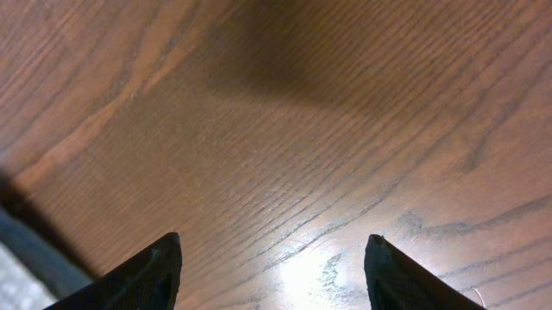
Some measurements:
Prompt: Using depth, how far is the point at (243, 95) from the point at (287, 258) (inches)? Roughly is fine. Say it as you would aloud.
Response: five inches

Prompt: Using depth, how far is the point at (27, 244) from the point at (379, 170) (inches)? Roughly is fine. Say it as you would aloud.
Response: twelve inches

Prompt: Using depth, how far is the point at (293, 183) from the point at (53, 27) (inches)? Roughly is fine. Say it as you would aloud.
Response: nine inches

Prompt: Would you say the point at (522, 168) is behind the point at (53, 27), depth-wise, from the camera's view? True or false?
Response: false

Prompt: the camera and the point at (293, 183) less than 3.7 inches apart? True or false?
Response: false

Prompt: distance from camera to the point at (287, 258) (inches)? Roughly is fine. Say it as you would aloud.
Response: eight inches

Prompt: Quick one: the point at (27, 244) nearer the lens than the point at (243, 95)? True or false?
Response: false

